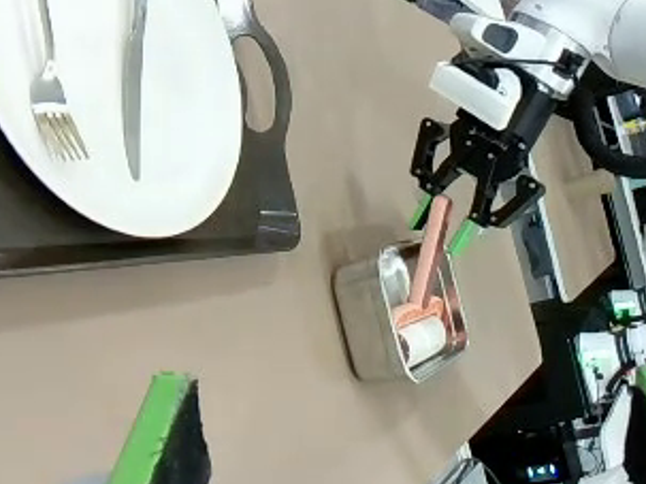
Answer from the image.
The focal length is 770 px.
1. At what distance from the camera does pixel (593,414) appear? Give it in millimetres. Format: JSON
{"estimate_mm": 2102}
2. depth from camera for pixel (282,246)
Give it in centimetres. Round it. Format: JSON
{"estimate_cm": 59}
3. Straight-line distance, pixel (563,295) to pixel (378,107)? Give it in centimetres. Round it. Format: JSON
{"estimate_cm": 137}
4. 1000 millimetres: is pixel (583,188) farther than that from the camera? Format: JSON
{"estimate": true}
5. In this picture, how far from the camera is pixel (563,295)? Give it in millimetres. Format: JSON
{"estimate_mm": 2075}
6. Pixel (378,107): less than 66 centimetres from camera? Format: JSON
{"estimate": false}
